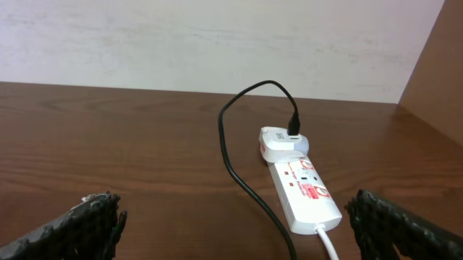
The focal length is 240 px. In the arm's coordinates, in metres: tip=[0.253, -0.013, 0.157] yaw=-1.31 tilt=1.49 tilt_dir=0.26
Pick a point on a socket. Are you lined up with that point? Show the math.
Socket: at (304, 189)
Where the gripper would land if lowered vertically: below the picture
Offset right in the picture ≈ 0.106 m
Offset up in the picture ≈ 0.162 m
Picture right, in the arm's axes = (cos(yaw), sin(yaw)) = (cos(-1.31), sin(-1.31)) = (0.258, -0.966)
Picture up, in the arm's axes = (-sin(yaw), cos(yaw)) = (0.966, 0.258)
Move = offset right * picture right + offset up * picture up = 0.106 * (0.258, -0.966) + 0.162 * (0.966, 0.258) = (0.184, -0.061) m
New position = tip + move = (0.253, -0.013) + (0.184, -0.061) = (0.437, -0.074) m
Length of the move = sqrt(0.184^2 + (-0.061)^2) = 0.194 m
Lined up (within 0.02 m)? 0.194 >= 0.02, so no
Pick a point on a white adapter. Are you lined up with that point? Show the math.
White adapter: at (278, 141)
Where the gripper would land if lowered vertically: below the picture
Offset right in the picture ≈ 0.079 m
Offset up in the picture ≈ 0.226 m
Picture right, in the arm's axes = (cos(yaw), sin(yaw)) = (cos(-1.31), sin(-1.31)) = (0.258, -0.966)
Picture up, in the arm's axes = (-sin(yaw), cos(yaw)) = (0.966, 0.258)
Move = offset right * picture right + offset up * picture up = 0.079 * (0.258, -0.966) + 0.226 * (0.966, 0.258) = (0.239, -0.018) m
New position = tip + move = (0.253, -0.013) + (0.239, -0.018) = (0.492, -0.031) m
Length of the move = sqrt(0.239^2 + (-0.018)^2) = 0.240 m
Lined up (within 0.02 m)? 0.240 >= 0.02, so no
